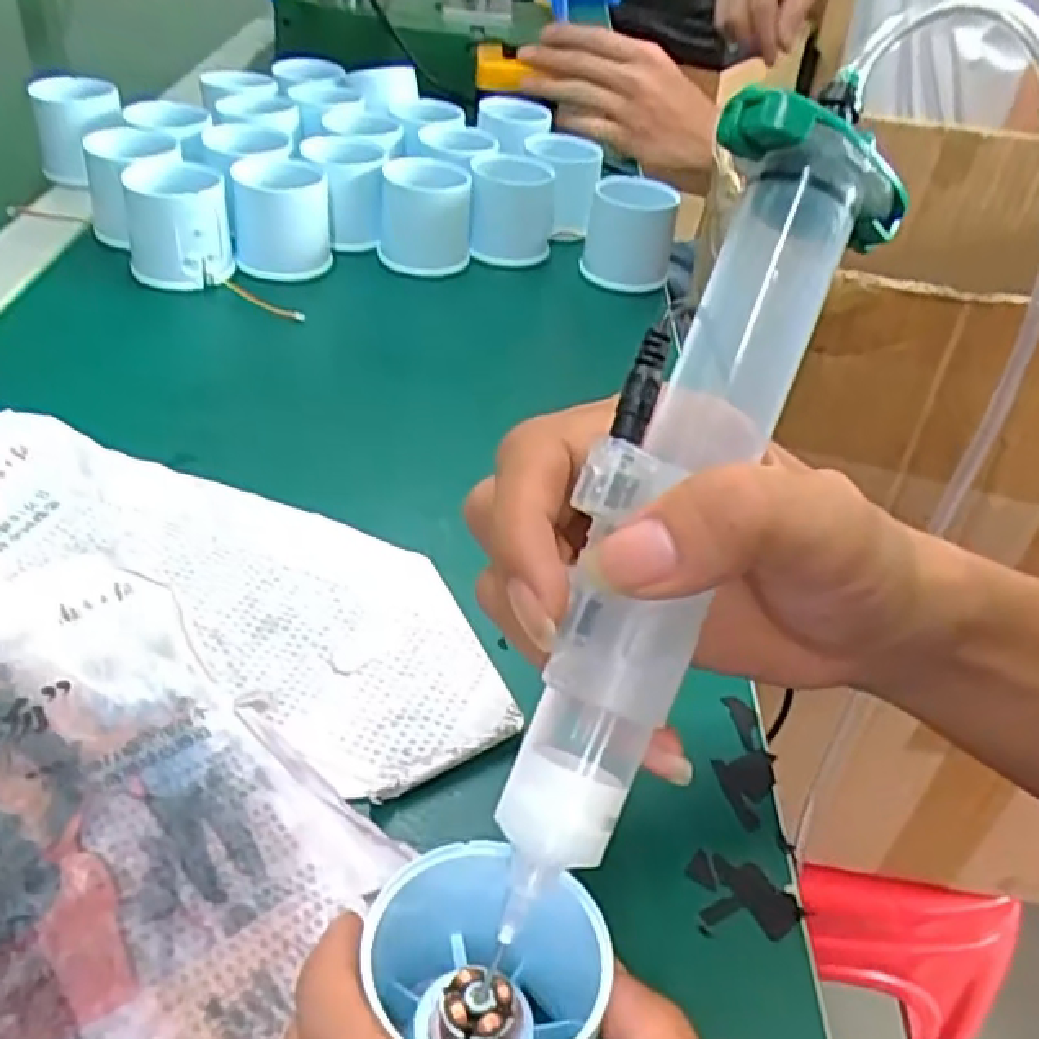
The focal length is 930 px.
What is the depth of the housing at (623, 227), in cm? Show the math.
Opposite edges: (640, 176), (618, 293)
Real size ~ 7.3 cm
Apparent size = sqrt((640 - 618)**2 + (293 - 176)**2) = 119 px
Distance from the camera = focal length * real size / apparent size = 930 * 7.3 / 119 = 57.1 cm
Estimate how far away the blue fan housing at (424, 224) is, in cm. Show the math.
Opposite edges: (424, 157), (424, 278)
Real size ~ 7.3 cm
Apparent size = 278 - 157 = 121 px
Distance from the camera = focal length * real size / apparent size = 930 * 7.3 / 121 = 56.1 cm
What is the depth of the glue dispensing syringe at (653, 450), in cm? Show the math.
Opposite edges: (841, 101), (487, 979)
Real size ~ 20.1 cm
Apparent size = sqrt((841 - 487)**2 + (979 - 101)**2) = 947 px
Distance from the camera = focal length * real size / apparent size = 930 * 20.1 / 947 = 19.7 cm
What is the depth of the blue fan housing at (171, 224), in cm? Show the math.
Opposite edges: (180, 157), (179, 292)
Real size ~ 7.5 cm
Apparent size = sqrt((180 - 179)**2 + (292 - 157)**2) = 135 px
Distance from the camera = focal length * real size / apparent size = 930 * 7.5 / 135 = 51.7 cm
